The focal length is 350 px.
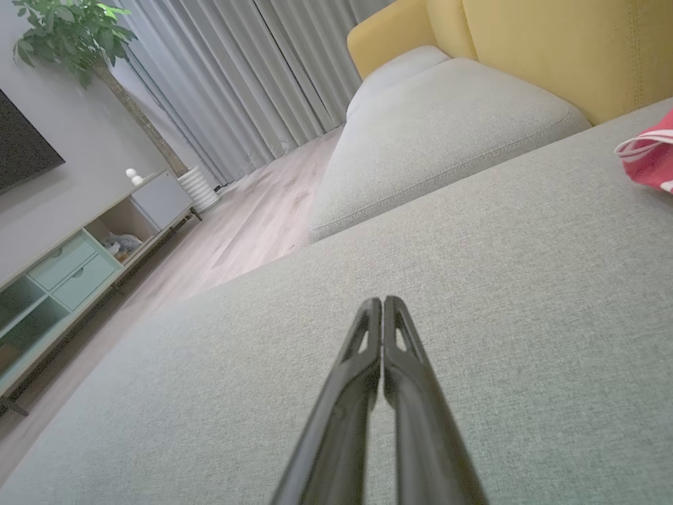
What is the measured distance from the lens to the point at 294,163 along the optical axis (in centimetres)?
319.7

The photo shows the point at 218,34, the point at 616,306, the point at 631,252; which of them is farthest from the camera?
the point at 218,34

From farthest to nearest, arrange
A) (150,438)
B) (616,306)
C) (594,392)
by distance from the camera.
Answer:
(150,438)
(616,306)
(594,392)

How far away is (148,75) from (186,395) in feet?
13.726

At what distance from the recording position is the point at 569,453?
145mm

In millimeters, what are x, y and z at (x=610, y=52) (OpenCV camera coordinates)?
(393, -290, 465)

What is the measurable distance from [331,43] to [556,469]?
3812 mm

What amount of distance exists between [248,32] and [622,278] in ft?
12.845

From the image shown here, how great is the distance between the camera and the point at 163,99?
3.806 metres

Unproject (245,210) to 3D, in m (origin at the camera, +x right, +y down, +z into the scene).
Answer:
(-0.658, -0.300, 2.671)

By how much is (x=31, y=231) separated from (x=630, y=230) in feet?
9.592

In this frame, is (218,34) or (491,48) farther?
(218,34)

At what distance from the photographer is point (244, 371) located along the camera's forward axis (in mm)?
326

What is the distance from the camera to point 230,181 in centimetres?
416.5

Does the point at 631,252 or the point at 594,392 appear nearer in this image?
the point at 594,392

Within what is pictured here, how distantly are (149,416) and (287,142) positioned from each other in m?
3.780

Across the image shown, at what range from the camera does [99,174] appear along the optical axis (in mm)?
2868

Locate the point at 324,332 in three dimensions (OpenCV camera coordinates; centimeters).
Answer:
(-1.0, 7.1, 30.7)

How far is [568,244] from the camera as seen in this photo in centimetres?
23.9

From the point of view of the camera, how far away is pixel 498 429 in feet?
0.556

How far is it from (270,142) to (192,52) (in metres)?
1.037

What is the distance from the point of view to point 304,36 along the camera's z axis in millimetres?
3358

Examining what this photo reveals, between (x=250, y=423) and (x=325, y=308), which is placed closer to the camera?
(x=250, y=423)
